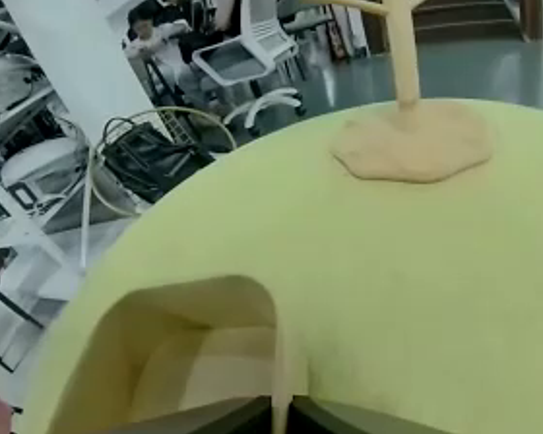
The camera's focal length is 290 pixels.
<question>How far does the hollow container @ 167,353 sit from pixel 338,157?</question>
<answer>Roughly 8.9 in in a straight line.</answer>
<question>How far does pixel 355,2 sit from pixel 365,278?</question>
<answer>Roughly 8.1 in in a straight line.</answer>
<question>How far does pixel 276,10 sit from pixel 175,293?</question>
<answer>Roughly 68.3 in in a straight line.</answer>
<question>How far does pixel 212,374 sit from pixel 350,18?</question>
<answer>Roughly 108.1 in in a straight line.</answer>
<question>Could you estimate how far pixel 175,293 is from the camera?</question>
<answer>Pixel 175,293 sits about 6.0 in away.</answer>
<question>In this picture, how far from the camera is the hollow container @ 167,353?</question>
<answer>It's 6.4 in away.</answer>
